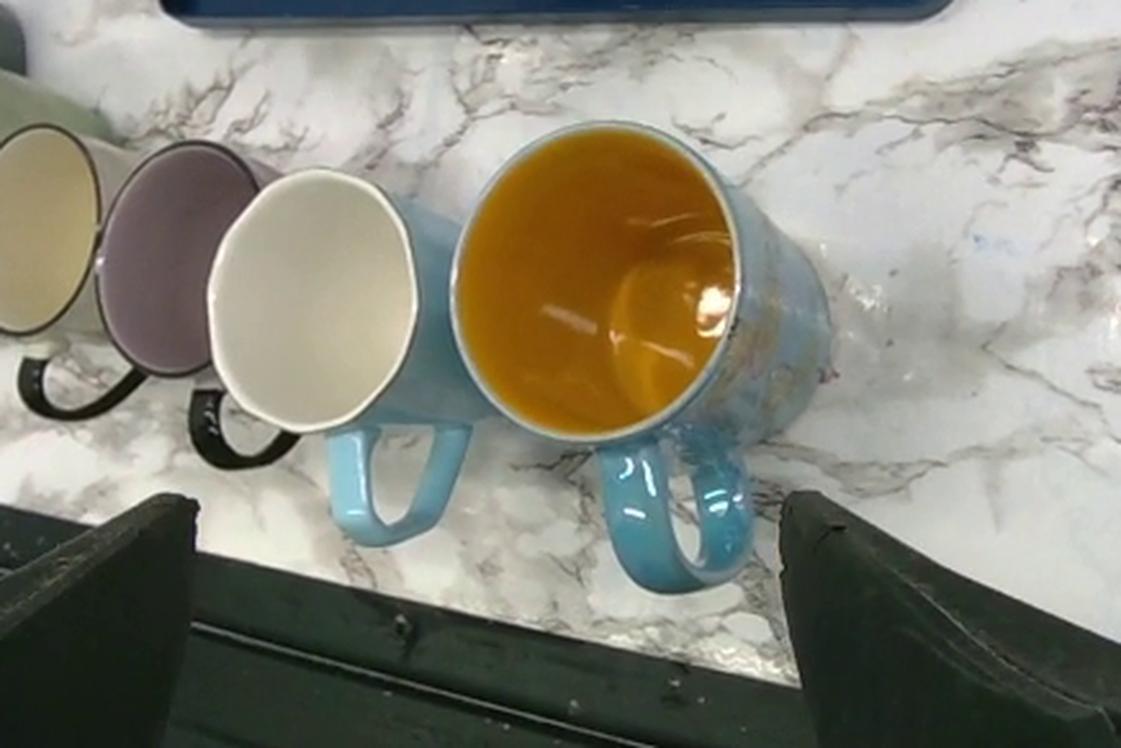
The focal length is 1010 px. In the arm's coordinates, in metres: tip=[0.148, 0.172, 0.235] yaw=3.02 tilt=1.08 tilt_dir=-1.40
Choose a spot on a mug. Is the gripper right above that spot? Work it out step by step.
Mug: at (327, 294)
Where the gripper would land: (821, 518)
Error right in the picture ≈ -0.140 m
Error up in the picture ≈ 0.078 m
Picture right, in the arm's axes = (cos(yaw), sin(yaw)) = (cos(3.02), sin(3.02)) = (-0.993, 0.121)
Picture up, in the arm's axes = (-sin(yaw), cos(yaw)) = (-0.121, -0.993)
Move = error right * picture right + error up * picture up = -0.140 * (-0.993, 0.121) + 0.078 * (-0.121, -0.993) = (0.130, -0.094) m
Goal = tip + move = (0.148, 0.172) + (0.130, -0.094) = (0.278, 0.078) m
Distance to move = sqrt(0.130^2 + (-0.094)^2) = 0.160 m
Lined up (within 0.02 m)? 0.160 >= 0.02, so no
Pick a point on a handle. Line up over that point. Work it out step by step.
Handle: at (350, 448)
Where the gripper would land: (821, 518)
Error right in the picture ≈ -0.120 m
Error up in the picture ≈ 0.024 m
Picture right, in the arm's axes = (cos(yaw), sin(yaw)) = (cos(3.02), sin(3.02)) = (-0.993, 0.121)
Picture up, in the arm's axes = (-sin(yaw), cos(yaw)) = (-0.121, -0.993)
Move = error right * picture right + error up * picture up = -0.120 * (-0.993, 0.121) + 0.024 * (-0.121, -0.993) = (0.116, -0.038) m
Goal = tip + move = (0.148, 0.172) + (0.116, -0.038) = (0.264, 0.134) m
Distance to move = sqrt(0.116^2 + (-0.038)^2) = 0.122 m
Lined up already (within 0.02 m)? 0.122 >= 0.02, so no
